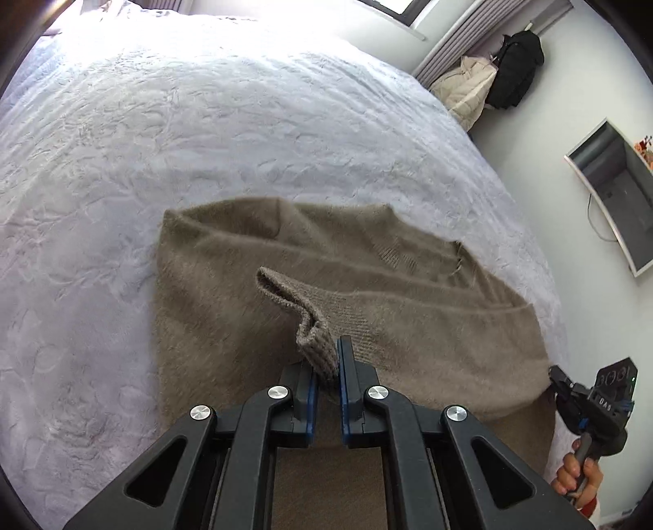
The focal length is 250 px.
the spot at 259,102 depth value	27.3cm
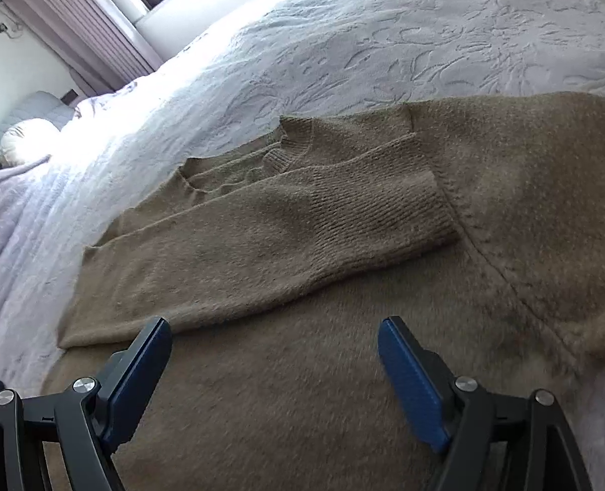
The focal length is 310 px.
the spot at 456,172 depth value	14.3cm
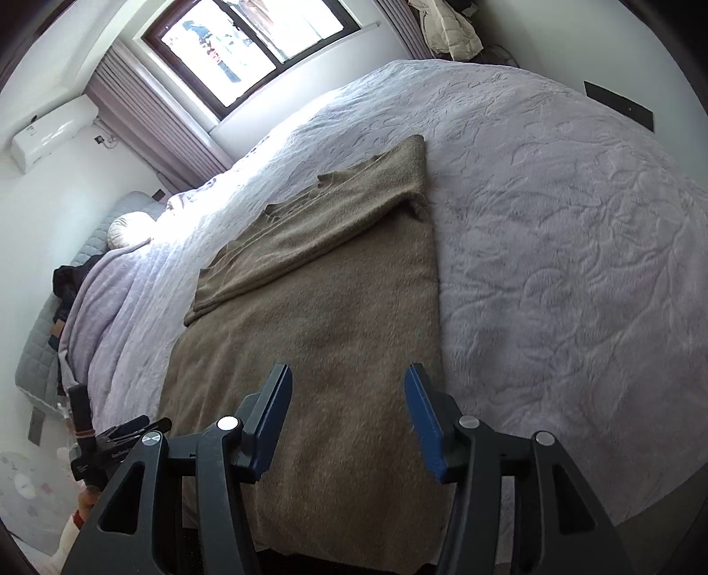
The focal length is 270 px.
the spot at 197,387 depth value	27.5cm
